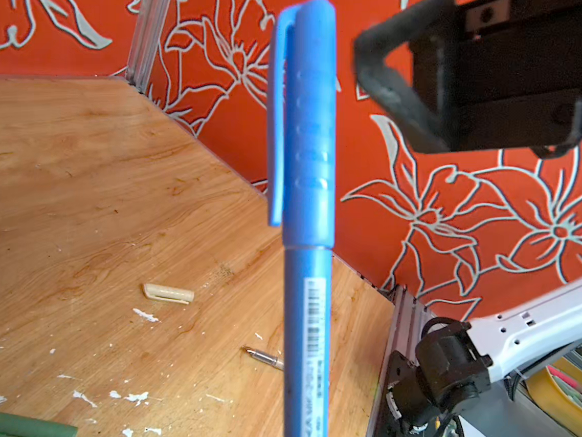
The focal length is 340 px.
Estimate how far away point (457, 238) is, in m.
0.694
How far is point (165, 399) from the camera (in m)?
0.338
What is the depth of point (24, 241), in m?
0.366
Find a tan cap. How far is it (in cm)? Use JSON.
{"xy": [169, 293], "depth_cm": 41.0}
